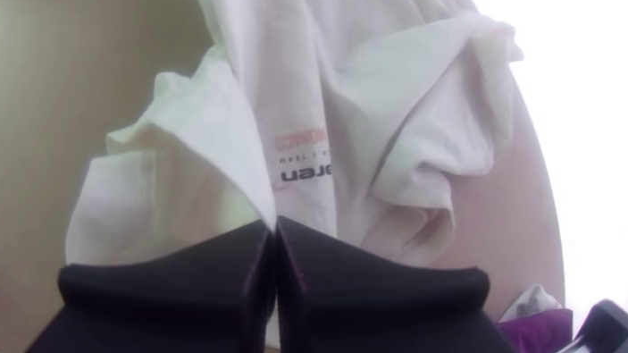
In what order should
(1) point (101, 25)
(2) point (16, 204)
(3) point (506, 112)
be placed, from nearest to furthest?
(2) point (16, 204) < (1) point (101, 25) < (3) point (506, 112)

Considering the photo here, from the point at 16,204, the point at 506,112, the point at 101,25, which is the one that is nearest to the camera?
the point at 16,204

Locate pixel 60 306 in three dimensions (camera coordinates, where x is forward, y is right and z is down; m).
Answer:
(0.172, -0.202, 0.118)

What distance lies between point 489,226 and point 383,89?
21.5 cm

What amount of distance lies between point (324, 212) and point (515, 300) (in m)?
0.331

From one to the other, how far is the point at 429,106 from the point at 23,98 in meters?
0.358

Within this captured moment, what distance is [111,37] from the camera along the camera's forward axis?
0.207 meters

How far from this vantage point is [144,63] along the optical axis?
8.49 inches

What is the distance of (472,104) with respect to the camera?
0.929ft

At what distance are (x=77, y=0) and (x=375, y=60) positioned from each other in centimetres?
29.4

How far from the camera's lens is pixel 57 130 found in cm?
18.6

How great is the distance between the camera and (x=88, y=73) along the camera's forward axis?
0.198m

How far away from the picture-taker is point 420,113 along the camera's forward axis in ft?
0.757

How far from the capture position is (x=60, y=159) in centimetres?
18.5

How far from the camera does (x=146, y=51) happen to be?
8.53 inches

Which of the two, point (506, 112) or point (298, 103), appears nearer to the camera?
point (298, 103)

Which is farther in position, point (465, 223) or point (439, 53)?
point (465, 223)

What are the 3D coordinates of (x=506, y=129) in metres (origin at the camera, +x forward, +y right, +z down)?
(0.293, 0.219, -0.046)

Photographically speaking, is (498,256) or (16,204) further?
(498,256)

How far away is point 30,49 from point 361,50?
31.6cm

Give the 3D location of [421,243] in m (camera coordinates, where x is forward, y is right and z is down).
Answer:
(0.278, 0.103, 0.065)

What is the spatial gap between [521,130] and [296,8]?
13.63 inches

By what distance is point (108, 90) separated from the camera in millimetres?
204
